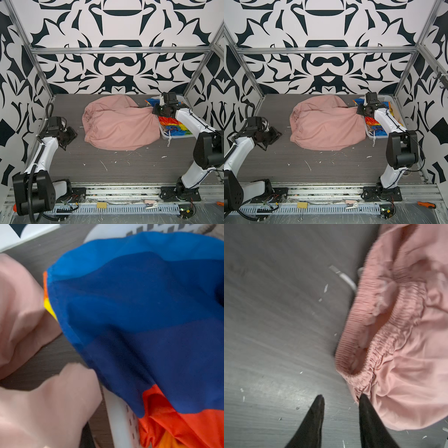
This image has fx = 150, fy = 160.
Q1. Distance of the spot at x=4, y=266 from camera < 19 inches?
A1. Yes

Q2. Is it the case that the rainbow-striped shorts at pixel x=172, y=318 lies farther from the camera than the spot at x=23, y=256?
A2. No

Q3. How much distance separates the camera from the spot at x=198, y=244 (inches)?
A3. Estimated at 6.4 inches.

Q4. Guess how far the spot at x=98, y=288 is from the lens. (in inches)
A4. About 5.0 inches from the camera.

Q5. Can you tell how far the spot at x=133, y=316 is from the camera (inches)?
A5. Its depth is about 4.9 inches.

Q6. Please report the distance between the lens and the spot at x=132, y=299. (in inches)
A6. 5.0 inches, roughly.

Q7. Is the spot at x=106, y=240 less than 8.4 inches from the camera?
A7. Yes

